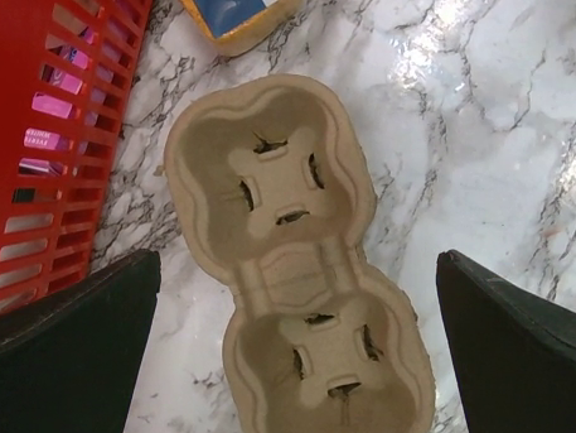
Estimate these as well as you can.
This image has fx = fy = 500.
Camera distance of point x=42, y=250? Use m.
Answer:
~0.292 m.
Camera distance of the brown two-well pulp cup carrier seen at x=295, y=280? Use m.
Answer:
~0.263 m.
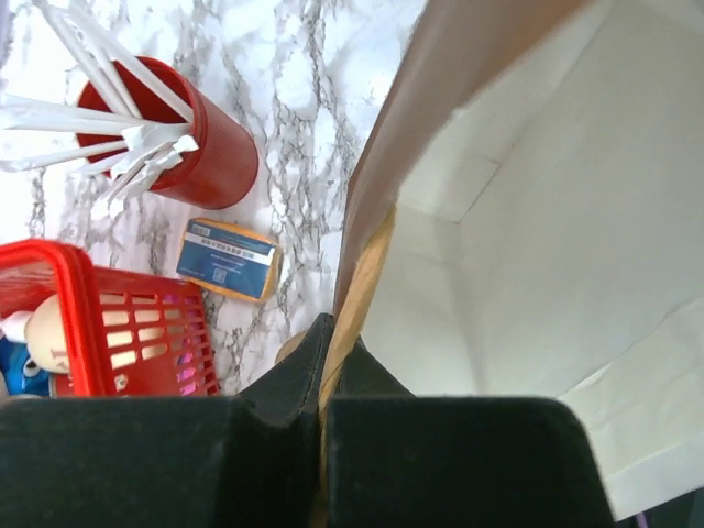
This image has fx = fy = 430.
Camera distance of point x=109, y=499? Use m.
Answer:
~0.029 m.
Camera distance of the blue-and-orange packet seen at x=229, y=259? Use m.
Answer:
~0.463 m.
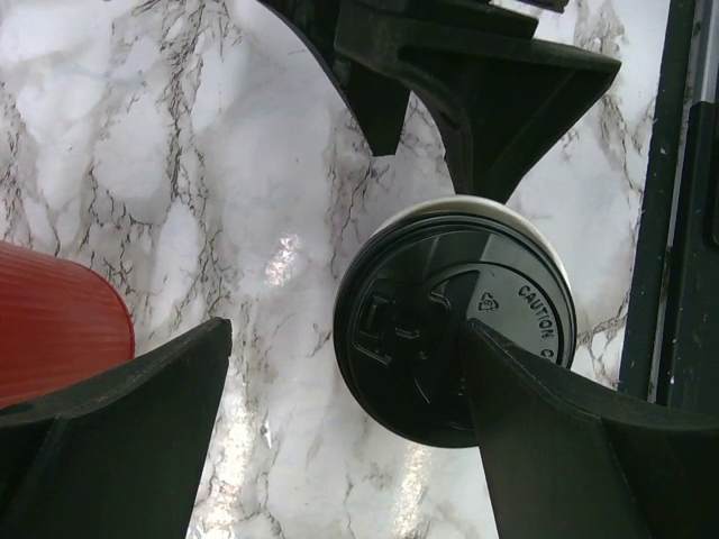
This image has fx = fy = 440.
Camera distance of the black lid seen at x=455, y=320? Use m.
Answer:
~0.150 m.
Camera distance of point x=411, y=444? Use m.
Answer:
~0.264 m.
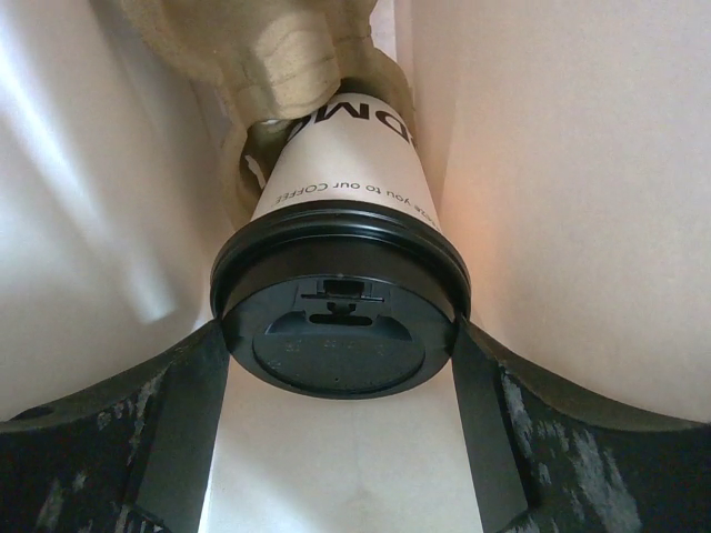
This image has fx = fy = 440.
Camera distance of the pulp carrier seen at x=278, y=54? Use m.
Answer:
~0.176 m.
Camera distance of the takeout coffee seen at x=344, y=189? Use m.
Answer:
~0.144 m.
